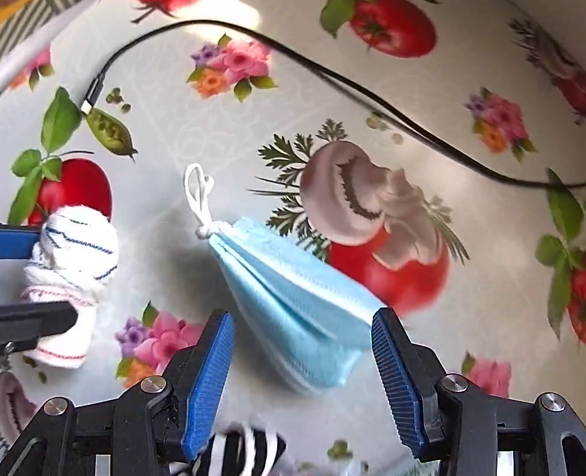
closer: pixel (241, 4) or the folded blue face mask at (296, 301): the folded blue face mask at (296, 301)
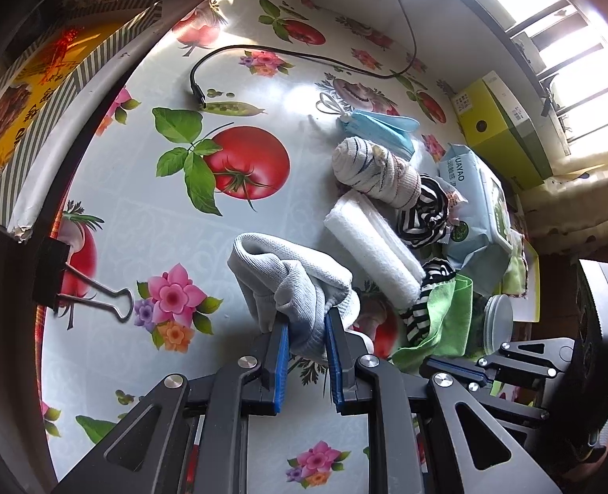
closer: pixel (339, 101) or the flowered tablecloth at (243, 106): the flowered tablecloth at (243, 106)
